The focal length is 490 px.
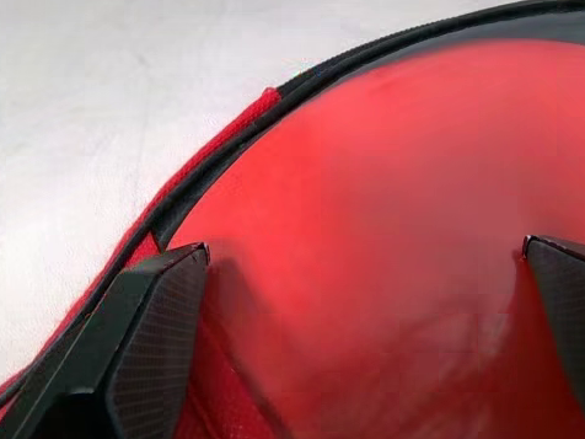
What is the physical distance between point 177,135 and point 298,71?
0.043 m

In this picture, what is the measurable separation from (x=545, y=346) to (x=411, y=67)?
3.02 inches

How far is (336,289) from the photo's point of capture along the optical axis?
10.2 cm

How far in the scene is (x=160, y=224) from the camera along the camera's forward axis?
0.115 metres

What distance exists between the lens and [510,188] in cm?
10.7

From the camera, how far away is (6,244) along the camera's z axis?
12.5cm

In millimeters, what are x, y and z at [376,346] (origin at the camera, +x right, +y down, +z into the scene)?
(17, 25, 96)

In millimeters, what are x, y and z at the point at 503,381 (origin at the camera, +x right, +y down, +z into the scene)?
(40, 31, 90)

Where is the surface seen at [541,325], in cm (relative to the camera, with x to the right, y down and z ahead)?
(5.0, 2.1, 9.5)

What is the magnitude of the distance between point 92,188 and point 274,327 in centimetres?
6.8

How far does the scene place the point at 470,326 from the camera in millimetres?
96

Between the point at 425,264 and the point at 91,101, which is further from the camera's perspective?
the point at 91,101

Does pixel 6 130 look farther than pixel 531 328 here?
Yes

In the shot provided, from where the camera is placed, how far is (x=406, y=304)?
0.099 meters

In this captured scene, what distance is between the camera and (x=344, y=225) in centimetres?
10.9

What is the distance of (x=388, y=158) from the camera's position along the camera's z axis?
0.115 m

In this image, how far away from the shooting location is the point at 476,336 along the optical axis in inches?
3.74

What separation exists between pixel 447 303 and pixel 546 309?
19 millimetres

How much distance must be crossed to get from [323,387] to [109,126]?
0.329 feet
